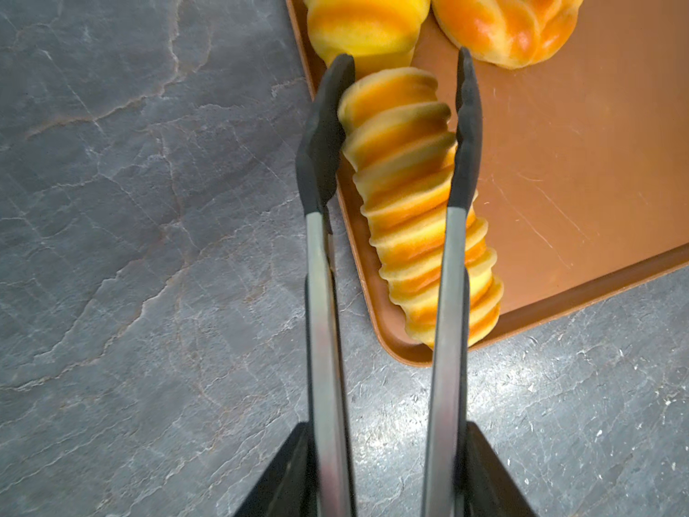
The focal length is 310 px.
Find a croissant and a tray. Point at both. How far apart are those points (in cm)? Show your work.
Croissant: pixel (512, 33), depth ≈ 17.9 cm
Tray: pixel (637, 169), depth ≈ 23.6 cm
Difference in the image plane ≈ 13.2 cm
Depth difference = 23.6 - 17.9 = 5.7 cm
Total distance = √(difference in the image plane² + depth difference²) = √(13.2² + 5.7²) = 14.4 cm
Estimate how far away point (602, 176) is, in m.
0.229
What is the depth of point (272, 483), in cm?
6.9
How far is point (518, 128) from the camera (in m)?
0.210
